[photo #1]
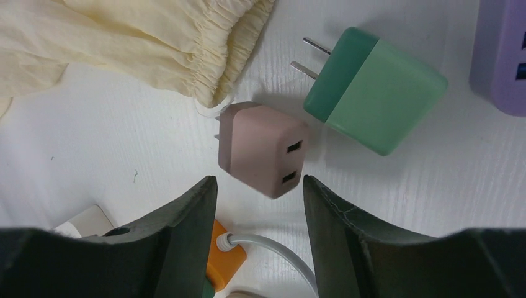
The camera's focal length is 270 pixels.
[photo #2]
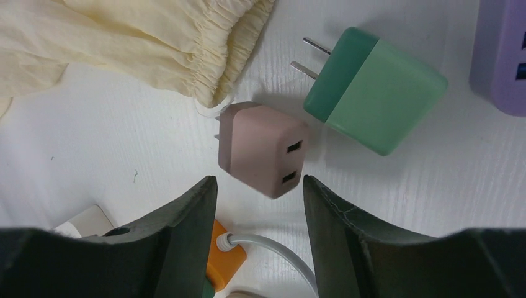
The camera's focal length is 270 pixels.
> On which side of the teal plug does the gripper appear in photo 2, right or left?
left
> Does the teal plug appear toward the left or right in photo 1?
right
